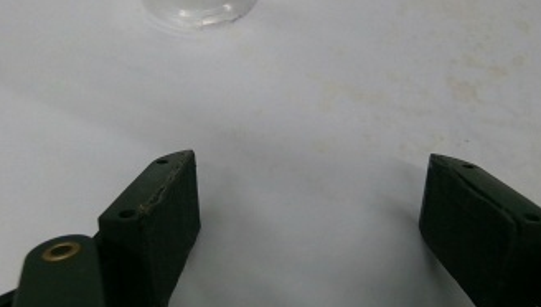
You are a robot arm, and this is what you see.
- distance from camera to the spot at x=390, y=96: 0.130 metres
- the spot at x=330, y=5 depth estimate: 0.155 metres
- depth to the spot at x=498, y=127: 0.123 metres
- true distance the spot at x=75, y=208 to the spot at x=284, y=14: 0.108 metres
